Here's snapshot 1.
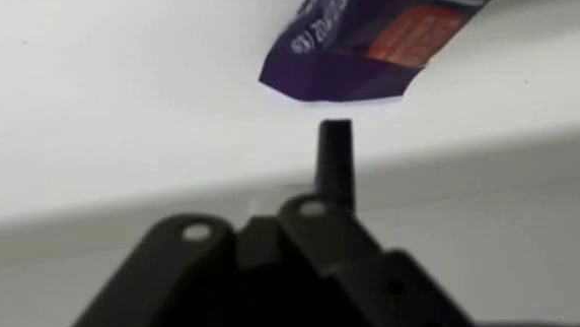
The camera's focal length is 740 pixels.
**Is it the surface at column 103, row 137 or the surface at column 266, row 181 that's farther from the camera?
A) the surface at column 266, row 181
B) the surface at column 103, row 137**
A

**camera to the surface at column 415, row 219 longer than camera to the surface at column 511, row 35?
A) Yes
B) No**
A

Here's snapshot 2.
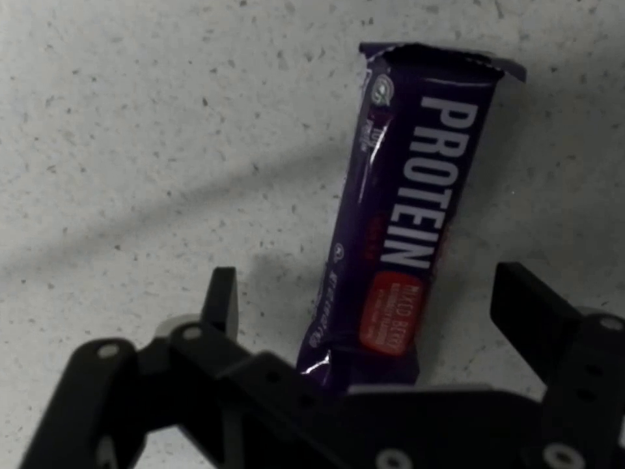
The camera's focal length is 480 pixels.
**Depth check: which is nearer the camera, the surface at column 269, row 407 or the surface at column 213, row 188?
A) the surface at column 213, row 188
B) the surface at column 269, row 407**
B

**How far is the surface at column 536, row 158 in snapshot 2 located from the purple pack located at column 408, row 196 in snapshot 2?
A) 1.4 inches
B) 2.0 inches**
B

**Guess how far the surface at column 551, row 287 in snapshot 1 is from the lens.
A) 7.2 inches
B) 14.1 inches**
B

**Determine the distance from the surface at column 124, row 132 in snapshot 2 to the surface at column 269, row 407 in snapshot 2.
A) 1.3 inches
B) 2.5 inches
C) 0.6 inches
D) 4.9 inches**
D

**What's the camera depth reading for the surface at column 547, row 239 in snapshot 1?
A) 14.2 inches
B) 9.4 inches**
A

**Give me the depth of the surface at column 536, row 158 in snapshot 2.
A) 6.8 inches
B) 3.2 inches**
A

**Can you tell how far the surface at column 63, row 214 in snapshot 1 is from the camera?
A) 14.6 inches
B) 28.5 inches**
A

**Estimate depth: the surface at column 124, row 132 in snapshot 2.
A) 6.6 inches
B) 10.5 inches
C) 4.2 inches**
A

